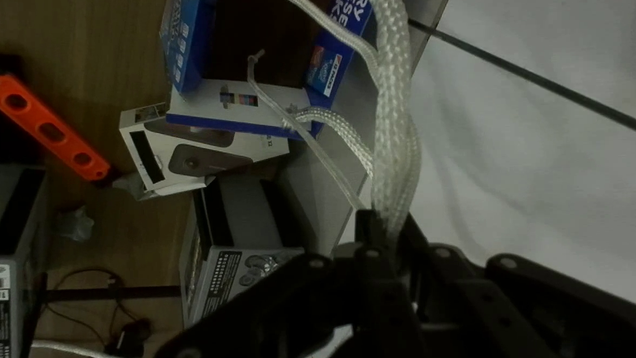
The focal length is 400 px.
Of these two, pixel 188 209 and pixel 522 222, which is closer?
pixel 522 222

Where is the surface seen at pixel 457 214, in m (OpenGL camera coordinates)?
(0.128, -0.033, -0.365)

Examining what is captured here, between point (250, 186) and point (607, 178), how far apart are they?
517mm

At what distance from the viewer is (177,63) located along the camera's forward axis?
37.1cm

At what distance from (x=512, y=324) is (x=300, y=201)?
22.93 inches

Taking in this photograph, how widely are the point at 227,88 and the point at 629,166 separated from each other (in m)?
0.35

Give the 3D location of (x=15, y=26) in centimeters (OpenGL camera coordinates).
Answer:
(-37.8, 19.0, -49.2)

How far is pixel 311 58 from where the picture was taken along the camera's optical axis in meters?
0.47

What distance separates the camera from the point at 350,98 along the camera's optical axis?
1.787 ft

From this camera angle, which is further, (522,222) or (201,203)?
(201,203)

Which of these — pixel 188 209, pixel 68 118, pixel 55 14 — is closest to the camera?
pixel 55 14

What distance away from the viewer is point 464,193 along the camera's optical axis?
14.16 inches

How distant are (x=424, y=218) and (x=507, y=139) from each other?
116mm

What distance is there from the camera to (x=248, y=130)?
417 millimetres

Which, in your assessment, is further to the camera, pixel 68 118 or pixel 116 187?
pixel 116 187

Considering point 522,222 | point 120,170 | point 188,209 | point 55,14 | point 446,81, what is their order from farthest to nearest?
point 188,209 > point 120,170 > point 55,14 > point 446,81 > point 522,222

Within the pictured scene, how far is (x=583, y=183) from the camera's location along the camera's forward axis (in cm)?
26.9

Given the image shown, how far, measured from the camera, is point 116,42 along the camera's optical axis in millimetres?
536

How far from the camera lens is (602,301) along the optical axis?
0.338ft

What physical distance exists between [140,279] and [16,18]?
1.596 ft

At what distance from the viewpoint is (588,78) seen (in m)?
0.27

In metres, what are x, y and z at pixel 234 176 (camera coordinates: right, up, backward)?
(-0.145, 0.004, -0.682)

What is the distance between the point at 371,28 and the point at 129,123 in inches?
13.93
